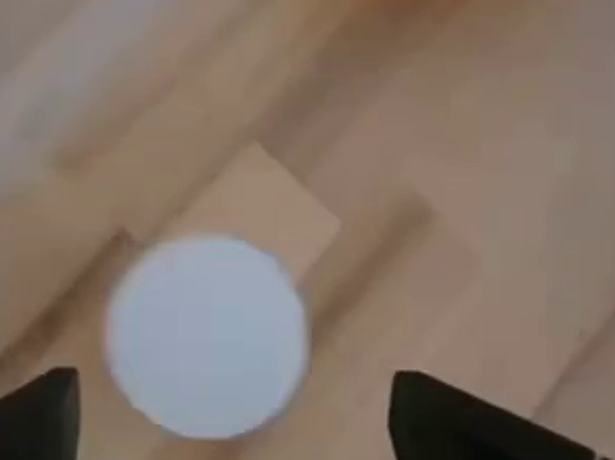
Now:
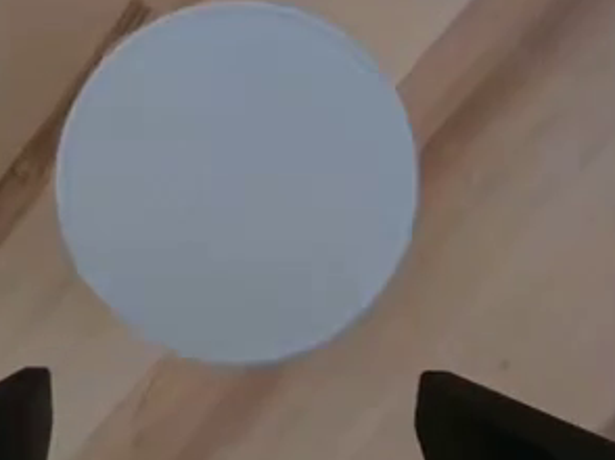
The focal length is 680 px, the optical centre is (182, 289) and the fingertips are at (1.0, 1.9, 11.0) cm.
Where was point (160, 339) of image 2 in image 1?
[163, 421]
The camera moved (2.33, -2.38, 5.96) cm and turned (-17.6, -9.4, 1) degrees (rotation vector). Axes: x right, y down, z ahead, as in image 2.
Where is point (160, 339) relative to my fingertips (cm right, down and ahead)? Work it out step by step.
Same point in image 1: (163, 421)
Lens distortion: small
Without the rotation = (163, 421) rotated by (17.6, 9.4, -1) degrees = (276, 209)
Parallax in y = 209 - 339 = -130 px
Pixels from centre = 209 - 289 = -80 px
Depth = (focal length * move down - pixels from centre * move ahead) / parallax = (680 * (-2.38) - (-80) * 5.96) / (-130) = (-1618.4 - (-476.8)) / (-130) = -1141.6 / (-130) = 8.8 cm
Right of the camera = (x - centre x) * depth / focal length = (160 - 182) * 8.8 / 680 = -0.3 cm
Down from the camera = (y - centre y) * depth / focal length = (339 - 289) * 8.8 / 680 = 0.6 cm
Offset = (right, down, depth) - fingertips = (-0.3, 0.6, 8.8) - (1.0, 1.9, 11.0) = (-1.3, -1.3, -2.2) cm
Would the fingertips close on that exact spot? no
